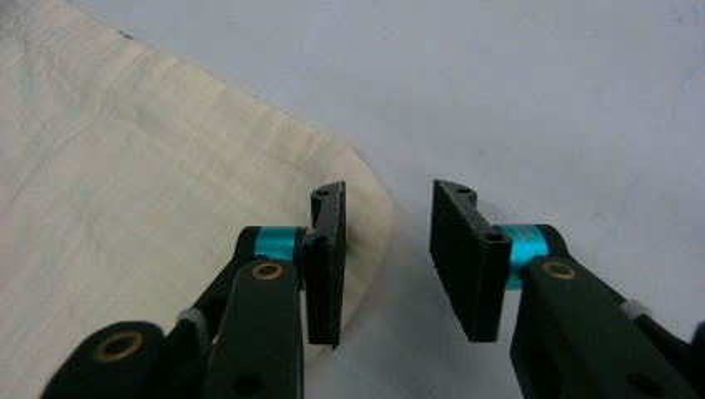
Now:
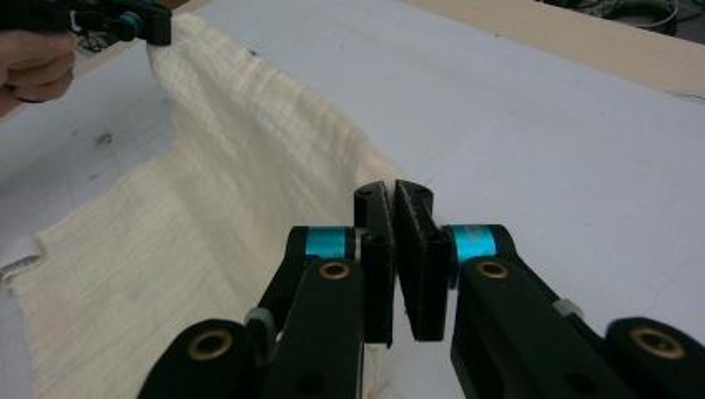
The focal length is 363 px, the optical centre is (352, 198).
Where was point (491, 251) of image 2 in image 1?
on the gripper
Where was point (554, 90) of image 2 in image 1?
out of view
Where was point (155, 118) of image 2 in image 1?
out of view
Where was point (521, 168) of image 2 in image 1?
[373, 74]
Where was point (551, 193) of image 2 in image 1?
[421, 108]
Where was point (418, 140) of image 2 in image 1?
[216, 57]
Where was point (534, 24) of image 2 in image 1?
out of view
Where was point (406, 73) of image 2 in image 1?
out of view
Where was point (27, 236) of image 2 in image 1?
out of view
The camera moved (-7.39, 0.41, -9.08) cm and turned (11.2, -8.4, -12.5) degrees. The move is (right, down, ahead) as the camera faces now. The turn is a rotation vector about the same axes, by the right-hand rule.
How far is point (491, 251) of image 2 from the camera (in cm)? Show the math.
Match in image 1: it moves with the camera, so can't triangulate
Depth ≈ 7.8 cm
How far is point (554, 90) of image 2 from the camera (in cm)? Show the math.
Match in image 1: out of view, so can't triangulate
Depth ≈ 26.8 cm
